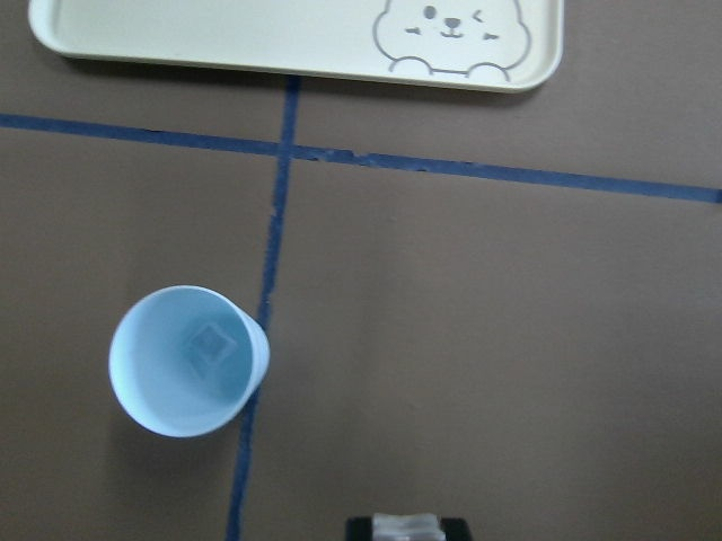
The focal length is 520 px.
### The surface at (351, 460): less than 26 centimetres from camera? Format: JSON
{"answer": false}

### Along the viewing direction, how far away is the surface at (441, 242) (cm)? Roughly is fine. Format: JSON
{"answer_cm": 36}

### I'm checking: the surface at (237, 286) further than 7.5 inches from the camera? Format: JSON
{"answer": true}

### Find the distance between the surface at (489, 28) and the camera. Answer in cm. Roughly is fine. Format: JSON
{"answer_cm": 38}

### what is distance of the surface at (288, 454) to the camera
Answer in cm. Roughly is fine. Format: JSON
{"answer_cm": 34}

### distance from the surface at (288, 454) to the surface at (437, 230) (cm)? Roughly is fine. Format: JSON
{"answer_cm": 18}

